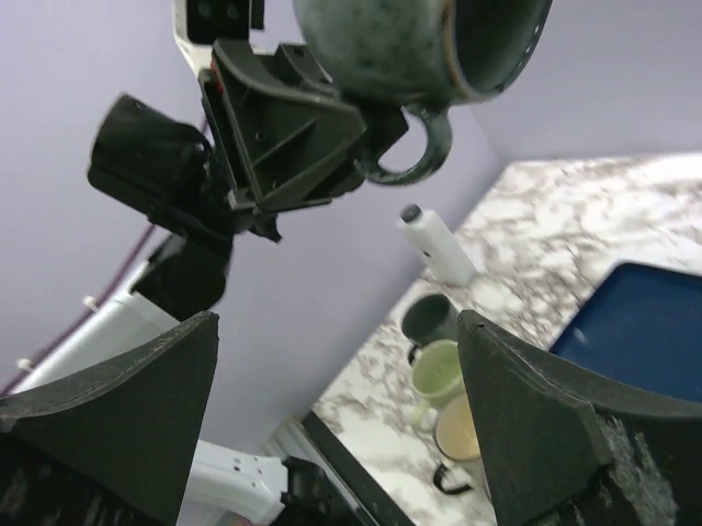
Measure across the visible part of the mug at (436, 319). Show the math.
Actual size: about 9.0 cm
Endpoints: (406, 336), (457, 309)
Size in the image = sqrt((457 - 406)^2 + (336 - 309)^2) = 58 px
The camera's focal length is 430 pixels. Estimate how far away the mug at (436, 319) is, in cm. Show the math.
Distance = focal length * actual size / size in the image = 430 * 9.0 / 58 = 66.7 cm
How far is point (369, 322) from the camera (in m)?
0.915
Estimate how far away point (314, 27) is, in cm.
17.0
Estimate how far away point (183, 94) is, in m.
0.690
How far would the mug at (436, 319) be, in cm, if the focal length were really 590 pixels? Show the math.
Distance = focal length * actual size / size in the image = 590 * 9.0 / 58 = 91.6 cm
